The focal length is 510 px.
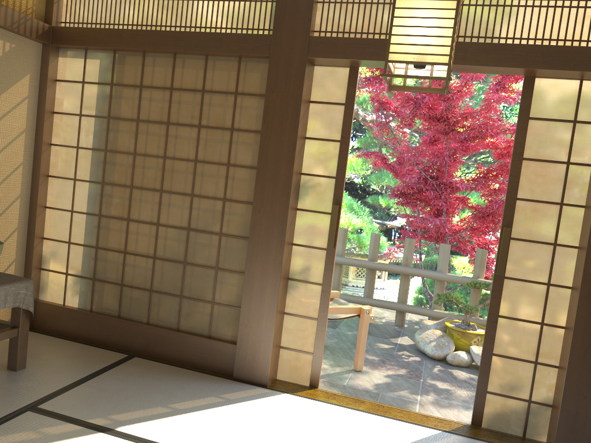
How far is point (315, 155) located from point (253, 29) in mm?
967

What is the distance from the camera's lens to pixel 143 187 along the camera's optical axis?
3819 millimetres

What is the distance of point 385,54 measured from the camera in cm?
319

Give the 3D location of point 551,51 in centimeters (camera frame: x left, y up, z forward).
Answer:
(-146, 97, 292)

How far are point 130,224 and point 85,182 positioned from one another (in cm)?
51

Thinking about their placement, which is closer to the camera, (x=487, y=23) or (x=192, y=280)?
(x=487, y=23)

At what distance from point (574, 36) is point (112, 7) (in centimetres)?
316

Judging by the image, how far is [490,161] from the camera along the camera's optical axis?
904 cm

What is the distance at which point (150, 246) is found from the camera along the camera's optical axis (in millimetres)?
3824

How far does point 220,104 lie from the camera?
11.9 ft

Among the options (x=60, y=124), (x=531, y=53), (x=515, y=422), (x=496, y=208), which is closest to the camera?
(x=531, y=53)

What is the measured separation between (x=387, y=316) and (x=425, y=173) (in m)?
1.95

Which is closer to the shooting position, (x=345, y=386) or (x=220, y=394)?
(x=220, y=394)

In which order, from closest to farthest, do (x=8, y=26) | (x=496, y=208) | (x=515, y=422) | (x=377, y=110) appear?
(x=515, y=422)
(x=8, y=26)
(x=496, y=208)
(x=377, y=110)

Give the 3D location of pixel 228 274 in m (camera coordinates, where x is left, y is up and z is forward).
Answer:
(0.48, -0.38, 3.65)

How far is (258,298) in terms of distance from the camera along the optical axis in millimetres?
3493

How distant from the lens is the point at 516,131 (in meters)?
3.17

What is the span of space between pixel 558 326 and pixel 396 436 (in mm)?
1208

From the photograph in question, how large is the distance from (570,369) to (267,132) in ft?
7.69

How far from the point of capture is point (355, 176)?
9447 mm

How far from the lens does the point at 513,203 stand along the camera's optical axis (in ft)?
10.5

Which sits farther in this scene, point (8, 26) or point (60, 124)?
point (60, 124)

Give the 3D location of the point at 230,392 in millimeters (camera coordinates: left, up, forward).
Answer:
(423, -1114, 3332)
